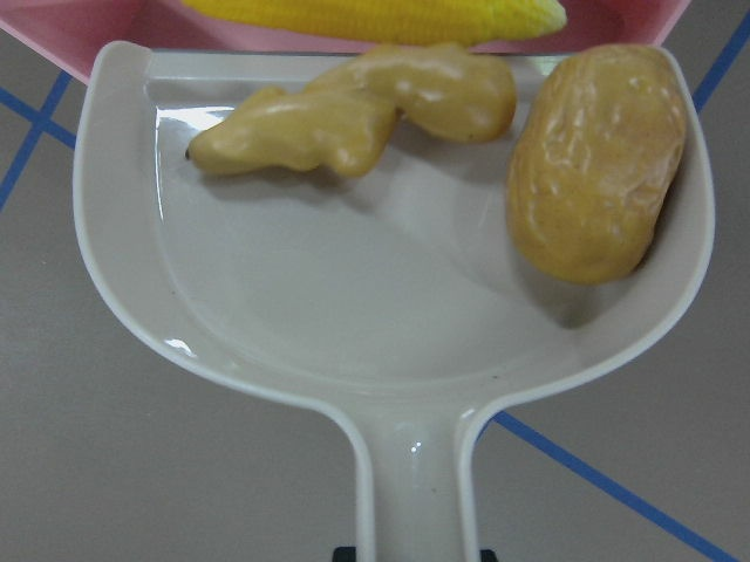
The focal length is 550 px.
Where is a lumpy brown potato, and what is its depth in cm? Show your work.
Pixel: (598, 152)
Edge pixels: (554, 275), (635, 46)
Apparent span = sqrt((635 - 554)^2 + (275 - 46)^2) = 243 px
Actual span ≈ 8.1 cm
Depth = focal length * actual span / apparent span = 550 * 8.1 / 243 = 18.3 cm
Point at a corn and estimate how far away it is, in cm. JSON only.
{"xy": [404, 22], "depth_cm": 24.1}
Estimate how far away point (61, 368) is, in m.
0.428
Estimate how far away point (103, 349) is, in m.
0.423
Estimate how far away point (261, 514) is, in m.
0.421
